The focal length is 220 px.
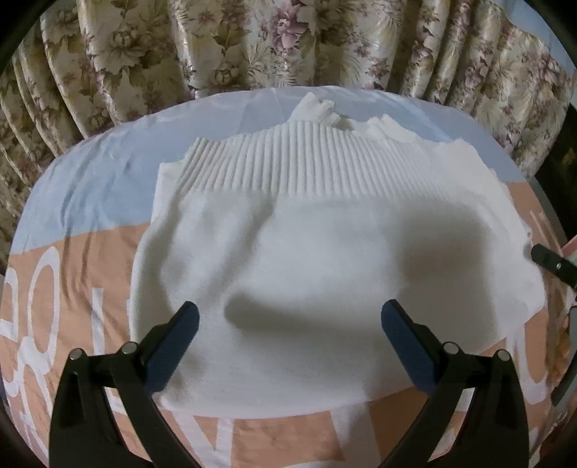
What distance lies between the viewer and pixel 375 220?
0.165m

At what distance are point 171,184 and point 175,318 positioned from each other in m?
0.149

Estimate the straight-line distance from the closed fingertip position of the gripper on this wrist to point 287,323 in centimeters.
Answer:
2.1

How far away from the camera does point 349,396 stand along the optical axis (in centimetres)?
10.9

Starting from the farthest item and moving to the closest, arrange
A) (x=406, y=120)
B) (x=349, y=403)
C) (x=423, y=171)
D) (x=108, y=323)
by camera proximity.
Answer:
1. (x=406, y=120)
2. (x=423, y=171)
3. (x=108, y=323)
4. (x=349, y=403)

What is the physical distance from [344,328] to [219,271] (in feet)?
0.291

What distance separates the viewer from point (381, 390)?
10.8 cm

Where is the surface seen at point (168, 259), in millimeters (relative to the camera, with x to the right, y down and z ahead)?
(-79, 15, 131)

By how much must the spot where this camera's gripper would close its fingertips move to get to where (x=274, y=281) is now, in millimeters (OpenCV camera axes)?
(-9, -5, 13)

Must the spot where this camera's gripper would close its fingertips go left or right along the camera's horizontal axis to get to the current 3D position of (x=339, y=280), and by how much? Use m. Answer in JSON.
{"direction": "right", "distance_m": 0.034}

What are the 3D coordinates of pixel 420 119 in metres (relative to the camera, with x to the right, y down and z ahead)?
(0.222, -0.197, 0.286)

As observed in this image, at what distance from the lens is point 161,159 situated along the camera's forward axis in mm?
223

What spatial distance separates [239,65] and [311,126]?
447mm

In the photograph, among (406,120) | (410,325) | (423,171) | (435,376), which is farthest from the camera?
(406,120)

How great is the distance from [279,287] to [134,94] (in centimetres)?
57.4

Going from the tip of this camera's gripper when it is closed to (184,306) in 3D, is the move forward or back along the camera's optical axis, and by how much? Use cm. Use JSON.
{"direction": "back", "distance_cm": 3.5}

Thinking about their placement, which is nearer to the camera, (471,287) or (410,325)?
(410,325)

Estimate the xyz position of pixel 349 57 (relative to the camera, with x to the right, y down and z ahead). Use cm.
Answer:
(15.3, -45.2, 40.9)

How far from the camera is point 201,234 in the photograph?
0.481ft

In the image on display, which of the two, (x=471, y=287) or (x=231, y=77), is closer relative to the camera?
(x=471, y=287)

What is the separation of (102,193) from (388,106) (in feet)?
1.455

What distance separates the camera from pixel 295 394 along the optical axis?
11.1 centimetres

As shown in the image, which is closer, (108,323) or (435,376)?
(435,376)

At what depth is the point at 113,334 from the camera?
12.5cm

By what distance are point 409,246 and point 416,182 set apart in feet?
0.249

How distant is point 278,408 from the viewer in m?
0.107

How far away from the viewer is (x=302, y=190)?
0.172 meters
